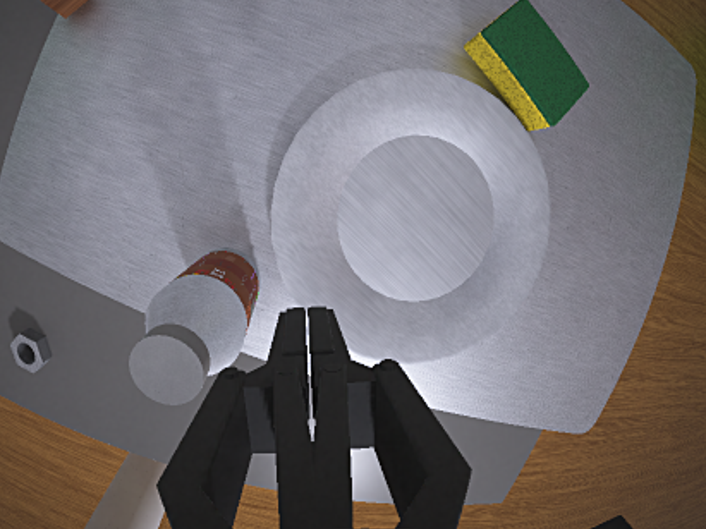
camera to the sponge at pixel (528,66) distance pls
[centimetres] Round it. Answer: That's 24 centimetres.
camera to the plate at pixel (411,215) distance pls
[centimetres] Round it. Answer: That's 29 centimetres.
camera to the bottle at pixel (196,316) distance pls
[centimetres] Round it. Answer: That's 16 centimetres.
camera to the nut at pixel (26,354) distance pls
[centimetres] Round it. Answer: That's 26 centimetres.
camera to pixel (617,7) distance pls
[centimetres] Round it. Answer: That's 28 centimetres.
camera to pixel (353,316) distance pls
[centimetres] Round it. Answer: That's 28 centimetres.
